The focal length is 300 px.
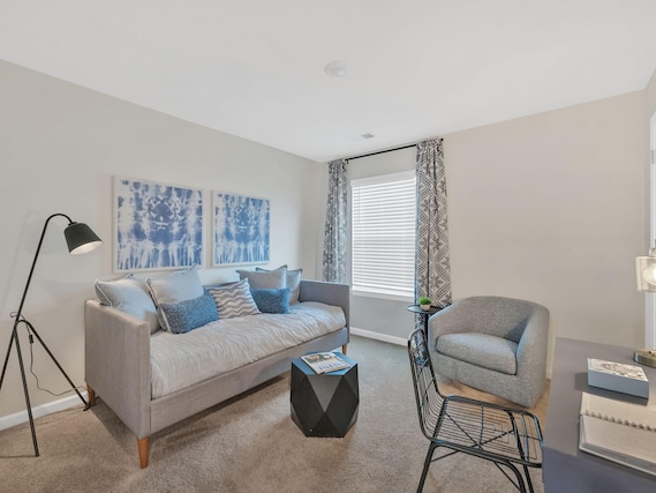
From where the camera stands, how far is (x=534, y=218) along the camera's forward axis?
9.92 feet

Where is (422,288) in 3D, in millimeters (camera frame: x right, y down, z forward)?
(1091, 485, 3582)

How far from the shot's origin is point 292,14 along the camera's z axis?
167 centimetres

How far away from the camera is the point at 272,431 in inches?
81.6

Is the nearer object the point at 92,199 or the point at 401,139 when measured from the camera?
the point at 92,199

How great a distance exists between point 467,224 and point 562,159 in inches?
38.6

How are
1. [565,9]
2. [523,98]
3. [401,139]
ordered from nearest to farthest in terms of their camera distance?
[565,9], [523,98], [401,139]

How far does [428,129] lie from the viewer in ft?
11.0

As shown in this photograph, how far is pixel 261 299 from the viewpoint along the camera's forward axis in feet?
10.2

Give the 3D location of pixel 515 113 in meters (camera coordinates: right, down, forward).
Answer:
(1.80, -1.28, 3.00)

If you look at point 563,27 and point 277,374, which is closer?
point 563,27

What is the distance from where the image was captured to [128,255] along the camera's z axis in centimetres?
262

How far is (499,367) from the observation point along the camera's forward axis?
7.88 feet

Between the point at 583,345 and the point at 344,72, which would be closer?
the point at 583,345

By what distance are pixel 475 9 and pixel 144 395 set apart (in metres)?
2.83

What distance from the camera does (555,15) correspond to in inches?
68.1

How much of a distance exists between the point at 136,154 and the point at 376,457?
10.0 ft

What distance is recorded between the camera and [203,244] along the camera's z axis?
3.20m

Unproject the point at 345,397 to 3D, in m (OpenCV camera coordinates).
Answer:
(0.11, 1.02, 2.06)

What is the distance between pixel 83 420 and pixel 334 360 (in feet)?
6.17

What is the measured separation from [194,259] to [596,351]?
3176 millimetres

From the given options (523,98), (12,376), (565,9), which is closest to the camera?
(565,9)

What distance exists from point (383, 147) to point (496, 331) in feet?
8.18
